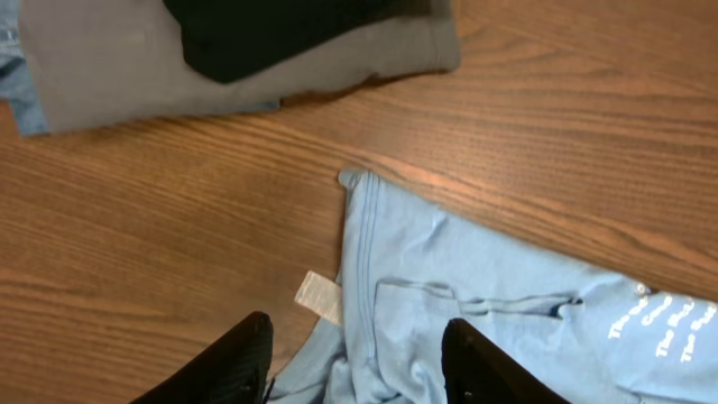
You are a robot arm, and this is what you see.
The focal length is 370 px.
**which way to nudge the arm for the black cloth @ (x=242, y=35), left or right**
Left, no doubt.

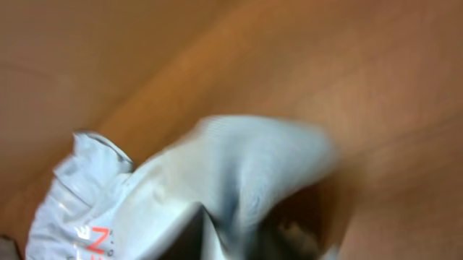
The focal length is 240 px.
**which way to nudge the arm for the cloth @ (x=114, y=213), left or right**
Left, no doubt.

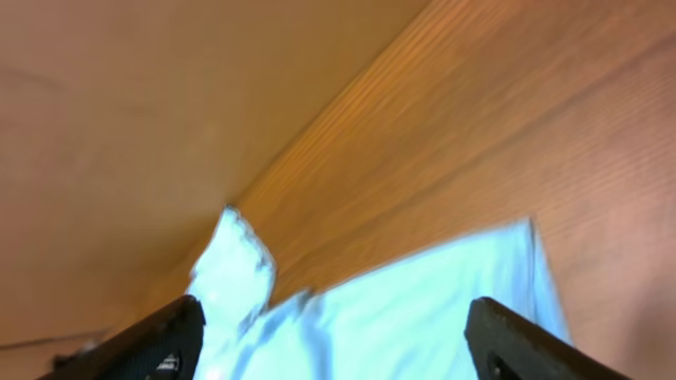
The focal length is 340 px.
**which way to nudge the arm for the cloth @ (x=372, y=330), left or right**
Right, no doubt.

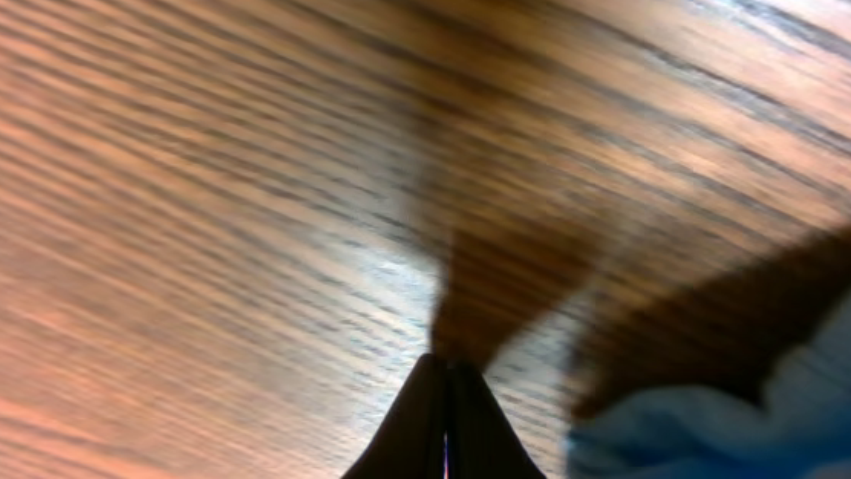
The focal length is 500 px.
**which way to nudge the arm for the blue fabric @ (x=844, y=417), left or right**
Right, no doubt.

